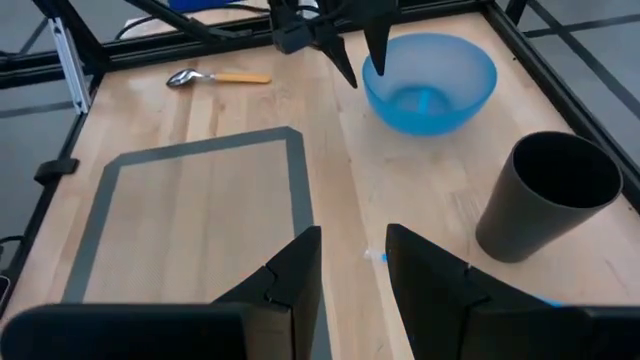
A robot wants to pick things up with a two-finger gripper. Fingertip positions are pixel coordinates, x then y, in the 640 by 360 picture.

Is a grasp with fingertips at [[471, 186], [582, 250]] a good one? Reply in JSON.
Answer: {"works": false, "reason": "slips"}

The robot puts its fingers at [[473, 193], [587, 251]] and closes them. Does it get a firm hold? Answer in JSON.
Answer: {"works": false, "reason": "slips"}

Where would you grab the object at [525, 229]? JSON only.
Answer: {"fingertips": [[497, 159], [603, 222]]}

